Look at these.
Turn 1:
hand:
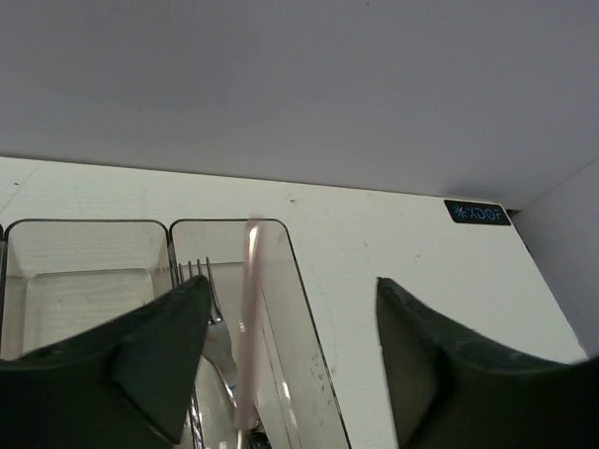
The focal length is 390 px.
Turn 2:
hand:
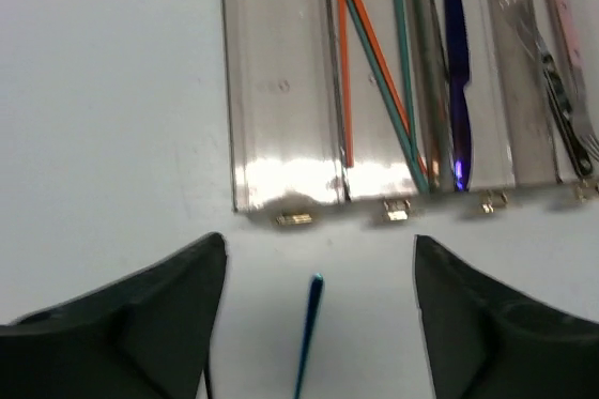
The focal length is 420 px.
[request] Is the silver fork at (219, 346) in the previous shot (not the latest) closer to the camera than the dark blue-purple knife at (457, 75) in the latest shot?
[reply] Yes.
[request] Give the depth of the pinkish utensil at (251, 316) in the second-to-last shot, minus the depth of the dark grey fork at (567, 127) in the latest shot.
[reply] -92 mm.
